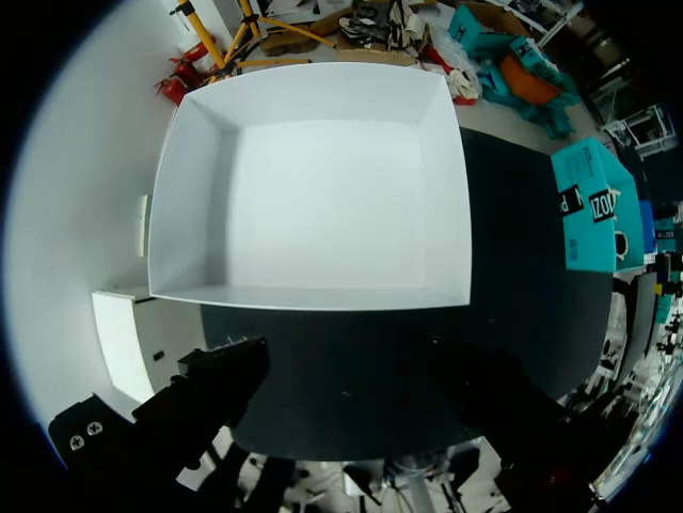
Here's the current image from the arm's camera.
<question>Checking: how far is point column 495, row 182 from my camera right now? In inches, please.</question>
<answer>13.5 inches</answer>
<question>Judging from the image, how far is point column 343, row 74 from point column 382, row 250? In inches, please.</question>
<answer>10.6 inches</answer>
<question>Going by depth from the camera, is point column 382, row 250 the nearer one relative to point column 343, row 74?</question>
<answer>no</answer>
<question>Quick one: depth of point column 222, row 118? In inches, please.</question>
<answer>11.6 inches</answer>
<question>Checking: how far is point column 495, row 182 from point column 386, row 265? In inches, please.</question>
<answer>10.7 inches</answer>
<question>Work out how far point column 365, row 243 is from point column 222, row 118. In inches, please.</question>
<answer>13.4 inches</answer>
